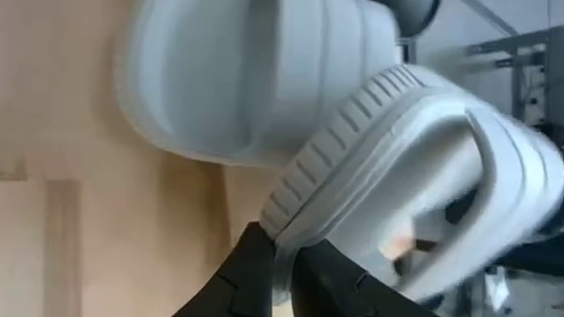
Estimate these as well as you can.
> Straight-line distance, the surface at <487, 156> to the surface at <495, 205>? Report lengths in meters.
Around 0.019 m
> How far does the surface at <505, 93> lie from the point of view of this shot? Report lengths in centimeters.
Around 331.1 cm
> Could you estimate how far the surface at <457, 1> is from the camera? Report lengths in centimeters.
Around 272.2 cm
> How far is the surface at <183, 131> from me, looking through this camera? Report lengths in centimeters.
Around 17.3 cm
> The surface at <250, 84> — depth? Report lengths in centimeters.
Around 17.8 cm
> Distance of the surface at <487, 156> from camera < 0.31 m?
Yes
